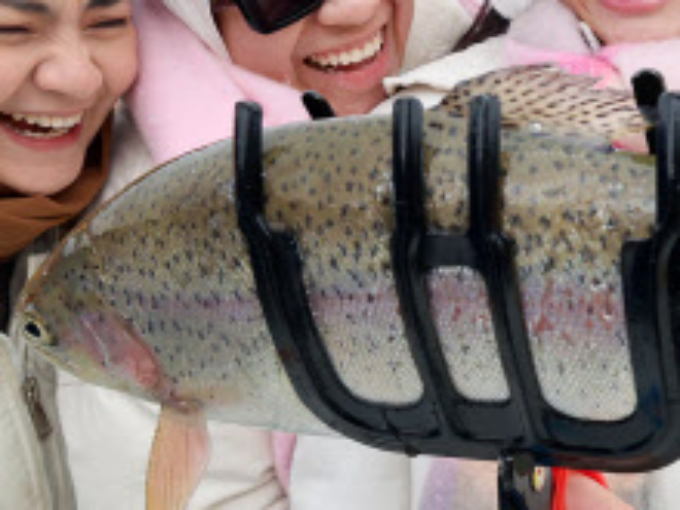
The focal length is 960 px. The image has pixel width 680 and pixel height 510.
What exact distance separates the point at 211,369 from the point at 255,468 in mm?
640

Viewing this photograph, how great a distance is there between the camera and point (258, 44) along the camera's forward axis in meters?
1.93

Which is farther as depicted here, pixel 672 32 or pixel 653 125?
pixel 672 32

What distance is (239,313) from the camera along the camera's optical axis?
1088 millimetres

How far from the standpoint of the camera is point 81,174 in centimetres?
193

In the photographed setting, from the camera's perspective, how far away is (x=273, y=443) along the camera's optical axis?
1.73m

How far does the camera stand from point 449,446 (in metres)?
1.05

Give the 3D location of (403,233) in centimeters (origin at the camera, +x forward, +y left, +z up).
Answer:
(94, -6, 2)

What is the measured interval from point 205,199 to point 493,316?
0.34 metres

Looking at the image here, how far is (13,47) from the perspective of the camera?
1747 millimetres

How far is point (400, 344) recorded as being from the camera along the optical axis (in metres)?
1.01

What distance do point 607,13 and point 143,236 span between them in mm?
975

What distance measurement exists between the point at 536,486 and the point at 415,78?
737 mm

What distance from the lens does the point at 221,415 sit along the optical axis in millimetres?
1207

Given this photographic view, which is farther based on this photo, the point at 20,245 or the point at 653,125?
the point at 20,245

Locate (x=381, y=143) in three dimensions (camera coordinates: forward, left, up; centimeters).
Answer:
(98, -5, 11)

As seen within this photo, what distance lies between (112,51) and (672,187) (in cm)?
120

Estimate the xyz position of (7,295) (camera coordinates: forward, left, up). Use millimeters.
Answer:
(2119, 615, -70)

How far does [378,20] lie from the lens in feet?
6.51

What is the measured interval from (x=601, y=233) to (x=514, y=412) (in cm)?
22
